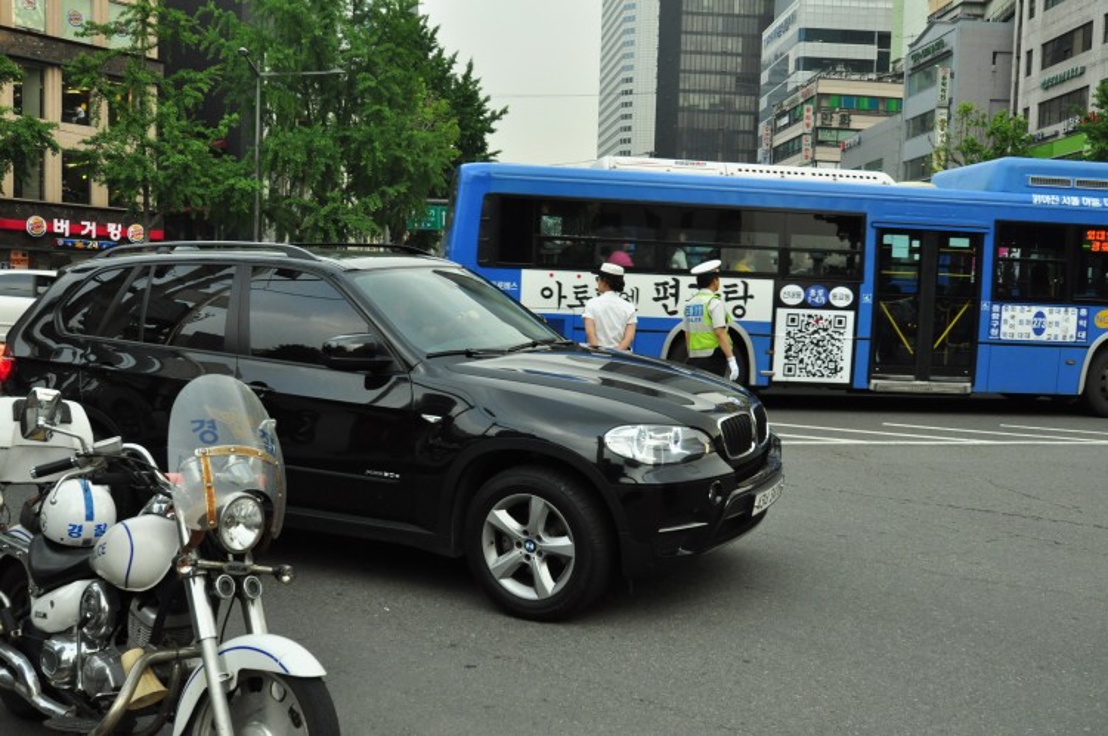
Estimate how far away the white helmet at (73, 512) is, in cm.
338.1
